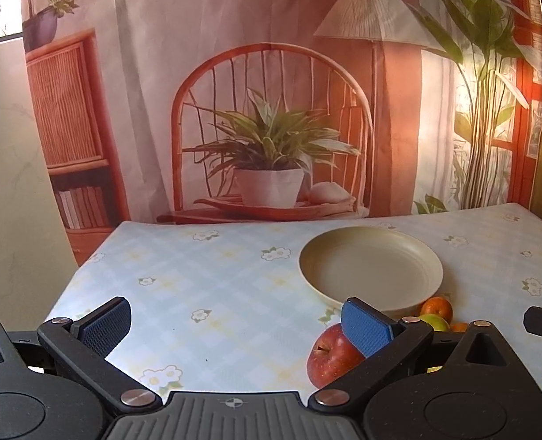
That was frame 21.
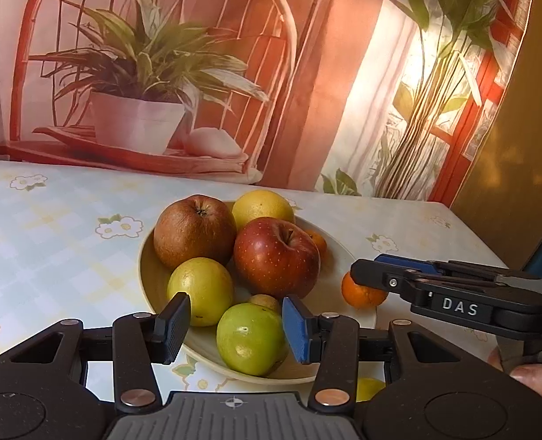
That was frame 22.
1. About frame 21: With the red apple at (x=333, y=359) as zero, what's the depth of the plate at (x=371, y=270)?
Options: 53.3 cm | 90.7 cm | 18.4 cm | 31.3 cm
18.4 cm
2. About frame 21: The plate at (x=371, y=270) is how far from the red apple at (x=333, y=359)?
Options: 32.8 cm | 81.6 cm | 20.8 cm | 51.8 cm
20.8 cm
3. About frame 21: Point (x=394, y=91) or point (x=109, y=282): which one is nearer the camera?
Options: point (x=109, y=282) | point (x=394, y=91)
point (x=109, y=282)
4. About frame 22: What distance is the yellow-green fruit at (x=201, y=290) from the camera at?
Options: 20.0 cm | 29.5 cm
20.0 cm
